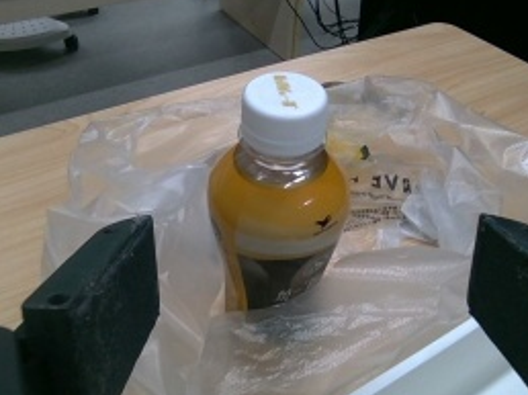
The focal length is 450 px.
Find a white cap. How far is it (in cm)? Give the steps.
Pixel: (285, 107)
Edge pixels: (242, 114), (326, 114)
Size in pixels = 326 - 242 = 84 px
Real size ≈ 2.8 cm
Distance from the camera = focal length · real size / size in pixels = 450 · 2.8 / 84 = 15.0 cm
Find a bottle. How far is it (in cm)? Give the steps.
Pixel: (279, 191)
Edge pixels: (256, 78), (296, 293)
Size in pixels = √((296 - 256)² + (293 - 78)²) = 219 px
Real size ≈ 8.5 cm
Distance from the camera = focal length · real size / size in pixels = 450 · 8.5 / 219 = 17.5 cm
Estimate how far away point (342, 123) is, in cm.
31.1
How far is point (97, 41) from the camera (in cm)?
181.0
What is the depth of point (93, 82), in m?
1.593
